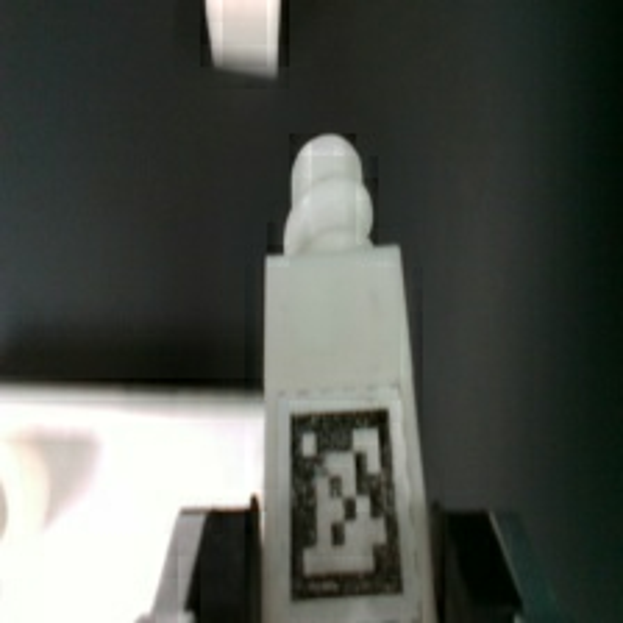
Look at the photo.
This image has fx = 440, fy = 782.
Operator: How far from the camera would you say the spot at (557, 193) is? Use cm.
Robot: Roughly 22.3 centimeters.
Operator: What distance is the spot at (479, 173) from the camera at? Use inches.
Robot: Looks like 8.6 inches.
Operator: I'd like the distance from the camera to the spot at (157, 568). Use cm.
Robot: It's roughly 18.8 centimeters from the lens.
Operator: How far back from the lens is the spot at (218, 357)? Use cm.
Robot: Roughly 19.8 centimeters from the viewpoint.
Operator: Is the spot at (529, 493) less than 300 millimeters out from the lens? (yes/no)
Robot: Yes.
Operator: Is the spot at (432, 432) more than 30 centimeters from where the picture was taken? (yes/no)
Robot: No.
